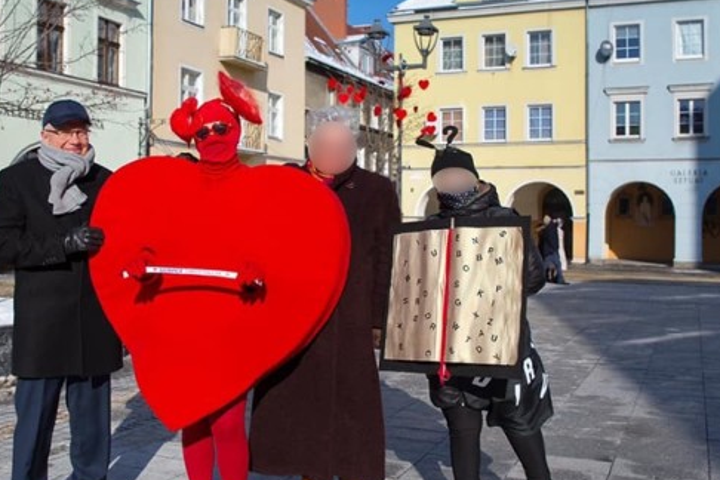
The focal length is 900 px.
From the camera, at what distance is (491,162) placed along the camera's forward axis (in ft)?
126

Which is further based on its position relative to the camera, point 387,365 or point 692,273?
point 692,273

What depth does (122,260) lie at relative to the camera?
11.9 ft

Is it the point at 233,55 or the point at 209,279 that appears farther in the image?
the point at 233,55

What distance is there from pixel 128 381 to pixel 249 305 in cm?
520

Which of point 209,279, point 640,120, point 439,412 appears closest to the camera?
point 209,279

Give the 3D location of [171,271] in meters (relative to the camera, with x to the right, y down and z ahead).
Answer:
(-0.74, 0.12, 3.47)

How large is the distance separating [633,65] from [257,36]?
15.6 m

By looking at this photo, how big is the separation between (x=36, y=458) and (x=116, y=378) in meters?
4.73

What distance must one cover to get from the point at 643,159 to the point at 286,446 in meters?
34.9

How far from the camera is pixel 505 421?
12.9 ft

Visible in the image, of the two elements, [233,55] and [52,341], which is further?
[233,55]

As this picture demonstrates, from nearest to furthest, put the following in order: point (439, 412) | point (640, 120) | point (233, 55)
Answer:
point (439, 412) → point (233, 55) → point (640, 120)

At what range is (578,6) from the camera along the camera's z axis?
37.7m

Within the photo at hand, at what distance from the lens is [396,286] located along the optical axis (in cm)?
396

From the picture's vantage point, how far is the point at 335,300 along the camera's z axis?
3.59 m

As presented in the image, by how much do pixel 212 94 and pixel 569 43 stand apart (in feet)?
53.7

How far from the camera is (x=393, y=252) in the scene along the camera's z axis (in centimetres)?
402

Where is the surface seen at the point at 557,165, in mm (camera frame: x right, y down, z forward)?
(8175, -3087, 37704)

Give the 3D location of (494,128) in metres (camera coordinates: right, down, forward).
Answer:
(5.71, -4.77, 38.83)

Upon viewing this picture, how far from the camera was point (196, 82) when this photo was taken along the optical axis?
29.0m

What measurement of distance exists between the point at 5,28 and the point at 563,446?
18301 mm

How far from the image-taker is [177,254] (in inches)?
139
